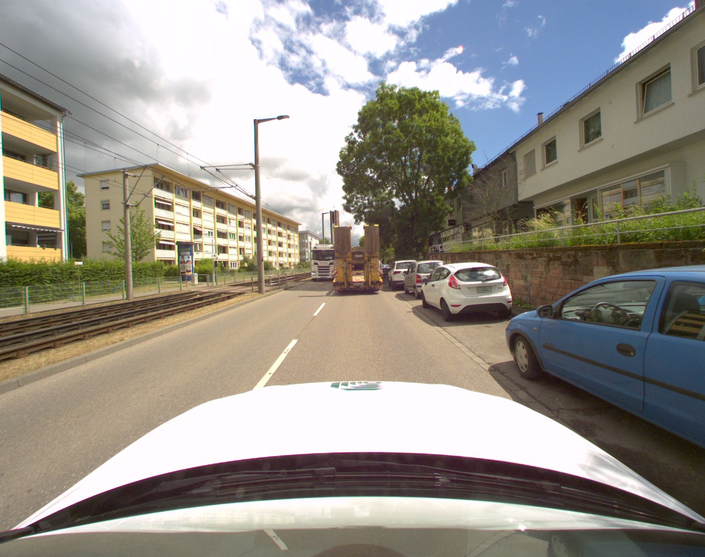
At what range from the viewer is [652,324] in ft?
7.96

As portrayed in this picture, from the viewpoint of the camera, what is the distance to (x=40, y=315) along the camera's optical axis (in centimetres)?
1258

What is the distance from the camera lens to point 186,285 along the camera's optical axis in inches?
969

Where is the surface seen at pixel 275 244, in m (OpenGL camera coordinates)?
(-19.70, 8.72, -79.34)

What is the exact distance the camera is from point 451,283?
7755 mm

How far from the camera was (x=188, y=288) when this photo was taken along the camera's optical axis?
2716 centimetres

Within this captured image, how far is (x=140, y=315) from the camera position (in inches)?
483

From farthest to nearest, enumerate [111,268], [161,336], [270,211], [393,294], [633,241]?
[270,211], [111,268], [393,294], [161,336], [633,241]

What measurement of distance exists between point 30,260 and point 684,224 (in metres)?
30.5

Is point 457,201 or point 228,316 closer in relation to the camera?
point 228,316

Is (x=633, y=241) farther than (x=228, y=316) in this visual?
No

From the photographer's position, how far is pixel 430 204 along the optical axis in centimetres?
2432

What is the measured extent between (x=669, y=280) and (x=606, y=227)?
4792 mm

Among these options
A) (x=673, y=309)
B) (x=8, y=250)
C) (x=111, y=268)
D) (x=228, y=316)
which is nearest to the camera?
(x=673, y=309)

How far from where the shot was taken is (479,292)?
728 centimetres

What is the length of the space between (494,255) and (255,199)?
41.0 feet

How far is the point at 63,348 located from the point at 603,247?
1138 centimetres

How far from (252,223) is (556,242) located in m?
64.6

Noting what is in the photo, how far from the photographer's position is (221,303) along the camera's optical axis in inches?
563

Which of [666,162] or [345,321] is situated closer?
[345,321]

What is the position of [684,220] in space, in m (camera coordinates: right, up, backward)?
(5.13, 0.89, -4.78)

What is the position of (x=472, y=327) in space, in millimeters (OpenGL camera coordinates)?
(2716, -1094, -7136)

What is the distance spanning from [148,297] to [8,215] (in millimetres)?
10012
